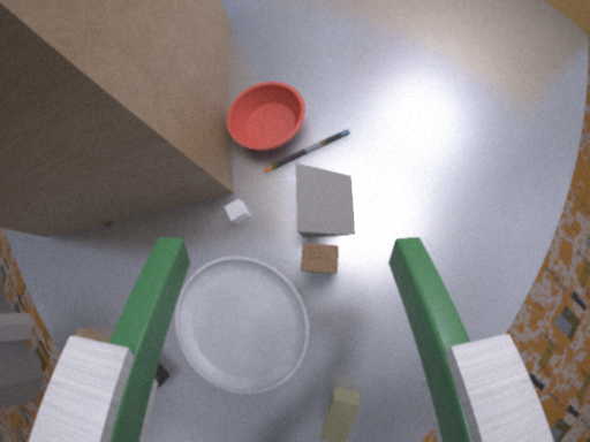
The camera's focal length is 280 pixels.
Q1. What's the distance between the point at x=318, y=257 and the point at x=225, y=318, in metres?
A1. 0.144 metres

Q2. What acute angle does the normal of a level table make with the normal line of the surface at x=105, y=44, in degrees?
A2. 90°

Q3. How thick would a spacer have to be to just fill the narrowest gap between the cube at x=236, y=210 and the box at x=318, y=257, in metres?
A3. 0.079 metres

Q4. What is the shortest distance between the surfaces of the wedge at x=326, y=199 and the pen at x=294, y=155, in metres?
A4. 0.023 metres

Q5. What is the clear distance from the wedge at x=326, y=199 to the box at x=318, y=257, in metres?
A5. 0.014 metres

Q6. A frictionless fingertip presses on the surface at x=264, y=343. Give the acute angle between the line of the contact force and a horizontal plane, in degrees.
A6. 90°

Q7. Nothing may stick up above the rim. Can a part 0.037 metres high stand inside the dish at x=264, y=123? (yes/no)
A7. no

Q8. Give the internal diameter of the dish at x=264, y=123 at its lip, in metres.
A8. 0.084 metres

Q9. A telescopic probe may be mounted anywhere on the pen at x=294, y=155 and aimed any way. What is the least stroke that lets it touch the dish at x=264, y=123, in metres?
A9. 0.014 metres

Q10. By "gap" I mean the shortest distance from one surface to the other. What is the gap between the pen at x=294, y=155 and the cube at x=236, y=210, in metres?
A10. 0.038 metres

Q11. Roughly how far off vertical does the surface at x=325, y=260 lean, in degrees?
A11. 90°

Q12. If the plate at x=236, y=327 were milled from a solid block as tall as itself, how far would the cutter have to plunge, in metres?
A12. 0.013 metres

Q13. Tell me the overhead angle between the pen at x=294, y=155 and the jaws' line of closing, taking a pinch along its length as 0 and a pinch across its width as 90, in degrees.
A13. 24°

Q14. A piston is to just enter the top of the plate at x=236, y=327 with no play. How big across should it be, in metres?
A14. 0.147 metres

